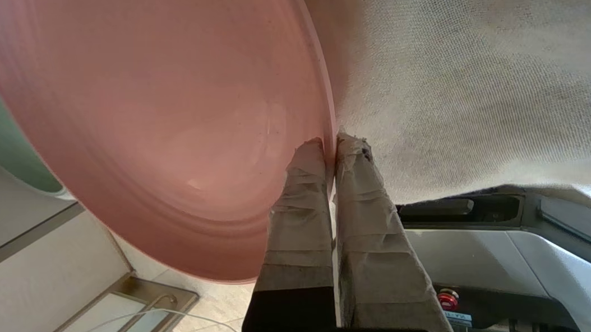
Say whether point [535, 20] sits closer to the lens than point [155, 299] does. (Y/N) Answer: Y
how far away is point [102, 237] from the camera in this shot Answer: 64.0 inches
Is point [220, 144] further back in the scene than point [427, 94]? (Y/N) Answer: Y
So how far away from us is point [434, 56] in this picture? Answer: 5.4 inches
